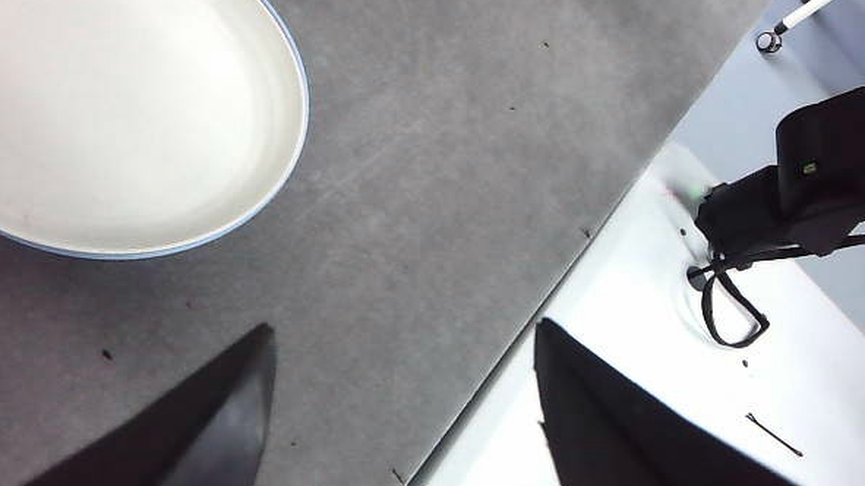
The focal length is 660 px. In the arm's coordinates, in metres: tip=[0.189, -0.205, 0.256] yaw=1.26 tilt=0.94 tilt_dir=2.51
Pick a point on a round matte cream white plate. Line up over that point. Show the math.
Round matte cream white plate: pixel (119, 81)
Where the gripper would land: (211, 474)
Offset right in the picture ~ -0.078 m
Offset up in the picture ~ 0.186 m
Picture right, in the arm's axes = (cos(yaw), sin(yaw)) = (cos(1.26), sin(1.26)) = (0.306, 0.952)
Picture up, in the arm's axes = (-sin(yaw), cos(yaw)) = (-0.952, 0.306)
Move = offset right * picture right + offset up * picture up = -0.078 * (0.306, 0.952) + 0.186 * (-0.952, 0.306) = (-0.201, -0.017) m
Goal = tip + move = (0.189, -0.205) + (-0.201, -0.017) = (-0.012, -0.222) m
Length of the move = sqrt((-0.201)**2 + (-0.017)**2) = 0.202 m
Lined up to begin with (within 0.02 m)? 0.202 >= 0.02, so no
